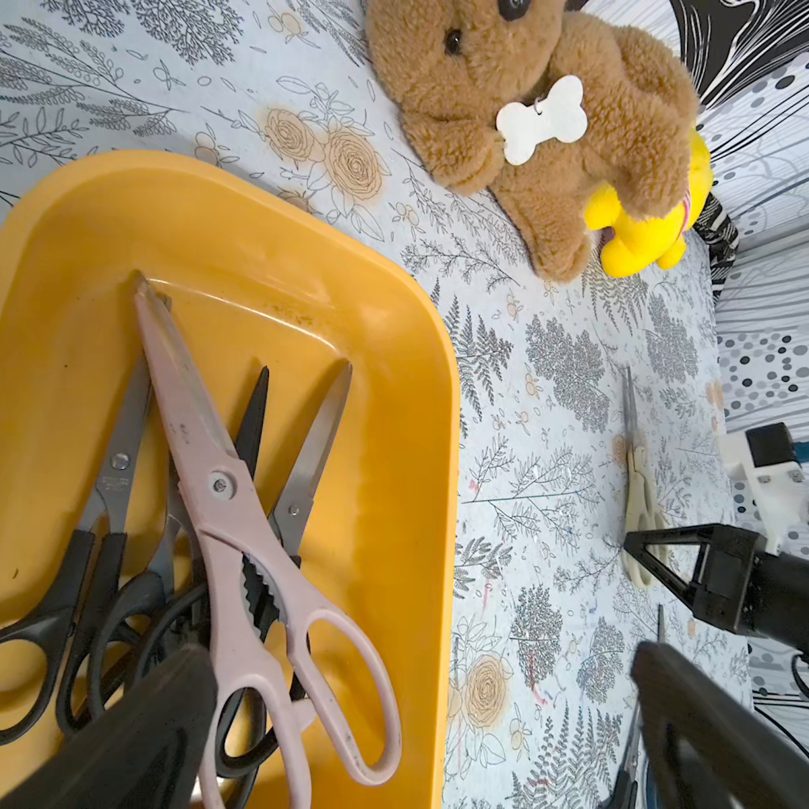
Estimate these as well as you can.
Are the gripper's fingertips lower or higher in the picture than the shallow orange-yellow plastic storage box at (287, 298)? lower
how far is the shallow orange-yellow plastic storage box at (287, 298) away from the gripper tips about 0.169 meters
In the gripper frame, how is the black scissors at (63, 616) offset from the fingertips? 0.117 meters left; 0.039 meters down; 0.044 meters forward
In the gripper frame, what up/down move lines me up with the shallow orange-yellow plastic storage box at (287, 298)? 0.033 meters up
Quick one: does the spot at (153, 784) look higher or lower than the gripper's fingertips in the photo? lower
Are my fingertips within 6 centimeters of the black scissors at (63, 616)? no
